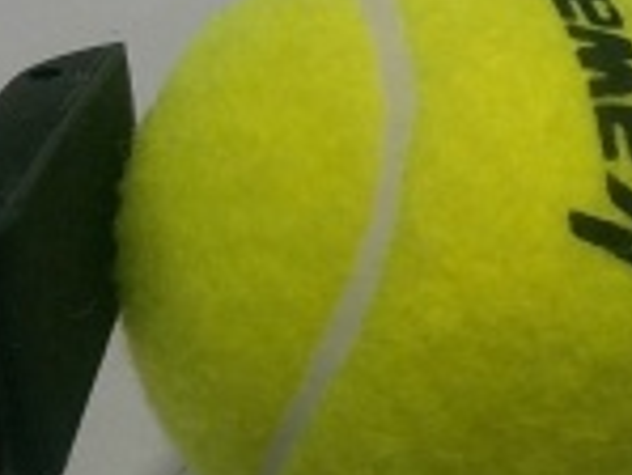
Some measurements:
Operator: Can you estimate how far the ball located at (455, 256) is from the point at (209, 392) (inches)?
Robot: 0.9 inches
Operator: What's the as-the-crow-flies distance from the point at (248, 239) to the point at (299, 396) (inches)?
Robot: 0.5 inches
Operator: What's the straight distance from the point at (277, 358) over to the point at (328, 40) (inches)?
Robot: 0.9 inches
Operator: The ball located at (455, 256) — depth (inches)?
Robot: 2.3 inches
Operator: what's the real distance the point at (260, 239) to the point at (176, 379)
Answer in inches.
Robot: 0.6 inches
Operator: Please report the distance between the lens and the point at (209, 392). Answer in inches.
Robot: 2.8 inches
